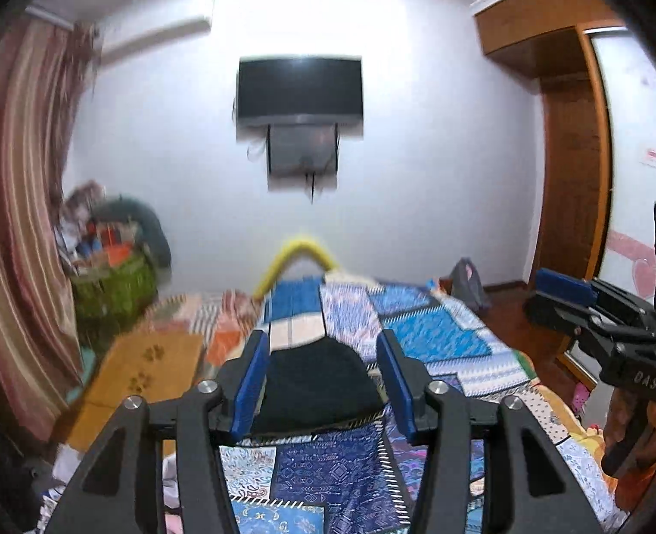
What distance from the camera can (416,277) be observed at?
1.87 metres

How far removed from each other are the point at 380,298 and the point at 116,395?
0.88m

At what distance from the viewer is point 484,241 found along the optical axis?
1.87 m

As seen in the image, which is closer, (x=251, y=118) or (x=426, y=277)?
(x=251, y=118)

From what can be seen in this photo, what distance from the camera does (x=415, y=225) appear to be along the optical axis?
1.72 metres

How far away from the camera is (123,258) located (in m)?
1.14

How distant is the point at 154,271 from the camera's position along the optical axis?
147.8 cm

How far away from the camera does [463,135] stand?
1.54m

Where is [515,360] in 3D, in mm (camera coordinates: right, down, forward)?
(506, 248, 551)

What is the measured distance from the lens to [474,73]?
136.5 centimetres

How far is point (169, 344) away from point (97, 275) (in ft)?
2.65

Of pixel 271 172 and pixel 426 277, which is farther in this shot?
pixel 426 277

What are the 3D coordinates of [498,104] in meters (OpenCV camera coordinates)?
(1.344, -1.281, 1.472)

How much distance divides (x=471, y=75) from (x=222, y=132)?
70.78 inches

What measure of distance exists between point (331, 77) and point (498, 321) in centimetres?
197.9

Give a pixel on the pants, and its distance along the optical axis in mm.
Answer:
(318,388), 495 mm

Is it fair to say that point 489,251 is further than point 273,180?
Yes

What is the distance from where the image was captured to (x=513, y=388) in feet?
1.56
